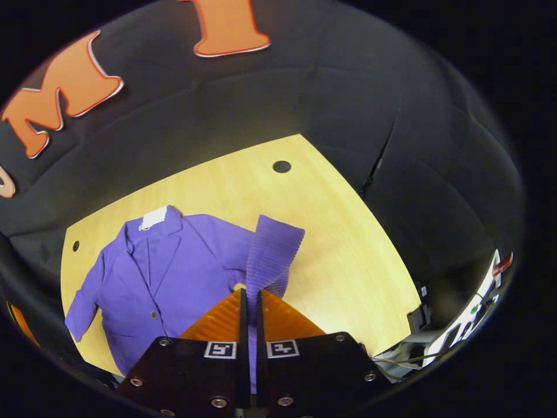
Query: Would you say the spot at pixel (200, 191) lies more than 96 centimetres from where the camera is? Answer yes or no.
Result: No.
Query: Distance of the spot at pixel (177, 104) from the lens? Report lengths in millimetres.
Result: 316 millimetres.
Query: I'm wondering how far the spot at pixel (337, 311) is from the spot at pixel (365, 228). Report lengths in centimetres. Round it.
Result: 22 centimetres.
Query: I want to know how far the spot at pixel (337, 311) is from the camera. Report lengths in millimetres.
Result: 304 millimetres.
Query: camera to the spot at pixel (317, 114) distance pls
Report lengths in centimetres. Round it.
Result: 52 centimetres.
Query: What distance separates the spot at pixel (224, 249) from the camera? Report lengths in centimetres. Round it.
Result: 38 centimetres.
